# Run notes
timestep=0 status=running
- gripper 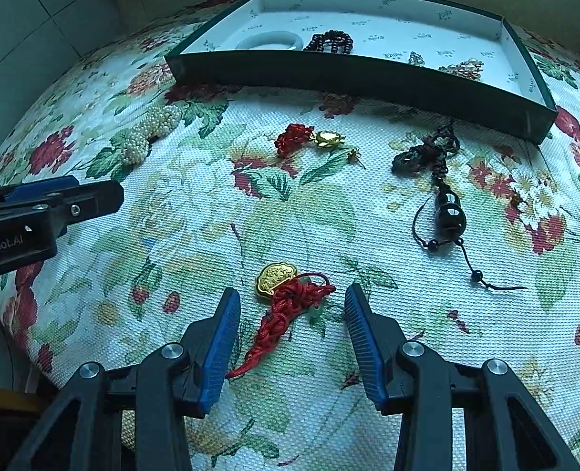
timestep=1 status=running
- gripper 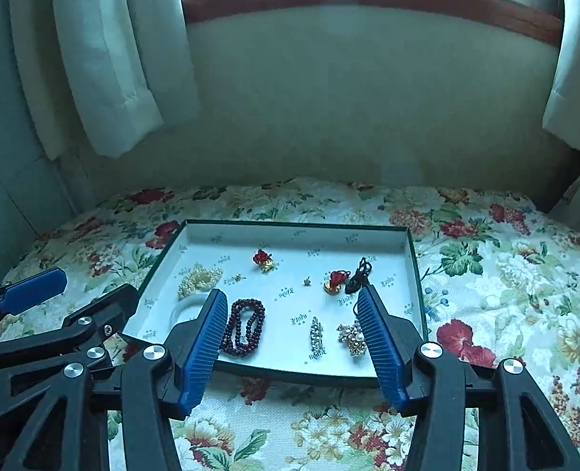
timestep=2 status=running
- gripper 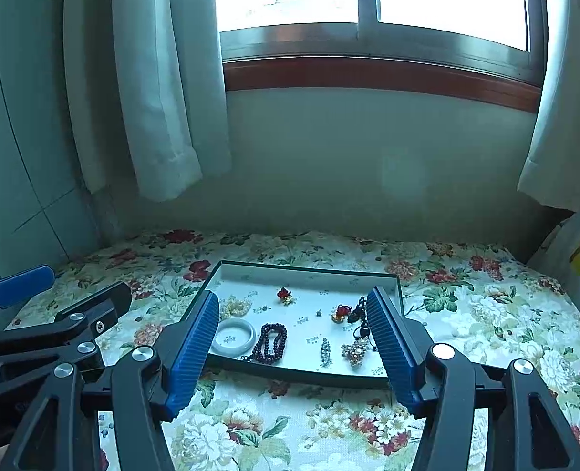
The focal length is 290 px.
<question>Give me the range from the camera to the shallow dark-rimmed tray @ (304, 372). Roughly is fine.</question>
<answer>Approx. 332 mm.</answer>
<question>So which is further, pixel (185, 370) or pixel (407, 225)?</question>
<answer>Pixel (407, 225).</answer>
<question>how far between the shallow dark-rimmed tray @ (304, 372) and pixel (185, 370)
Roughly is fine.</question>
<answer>Approx. 284 mm.</answer>
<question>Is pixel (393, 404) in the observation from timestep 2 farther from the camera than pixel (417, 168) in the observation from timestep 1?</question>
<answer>No.</answer>
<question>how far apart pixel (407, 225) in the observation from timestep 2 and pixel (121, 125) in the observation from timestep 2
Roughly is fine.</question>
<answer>Approx. 771 mm.</answer>
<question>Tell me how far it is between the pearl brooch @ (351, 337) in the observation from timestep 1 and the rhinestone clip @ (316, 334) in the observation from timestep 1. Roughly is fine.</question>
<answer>Approx. 36 mm.</answer>
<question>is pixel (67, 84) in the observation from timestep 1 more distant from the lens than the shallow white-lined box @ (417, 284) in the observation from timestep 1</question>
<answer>Yes.</answer>
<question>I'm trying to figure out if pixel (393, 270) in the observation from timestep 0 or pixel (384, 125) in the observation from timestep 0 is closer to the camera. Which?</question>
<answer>Pixel (393, 270) in the observation from timestep 0.</answer>
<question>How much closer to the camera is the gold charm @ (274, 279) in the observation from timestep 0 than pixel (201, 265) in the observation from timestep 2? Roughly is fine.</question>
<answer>486 mm.</answer>
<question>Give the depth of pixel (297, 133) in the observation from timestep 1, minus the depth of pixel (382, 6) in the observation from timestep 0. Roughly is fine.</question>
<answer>295 mm.</answer>
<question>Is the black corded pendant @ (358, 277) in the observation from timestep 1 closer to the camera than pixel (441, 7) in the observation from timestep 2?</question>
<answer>Yes.</answer>
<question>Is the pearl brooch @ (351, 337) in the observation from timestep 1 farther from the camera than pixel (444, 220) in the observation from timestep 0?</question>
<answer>Yes.</answer>
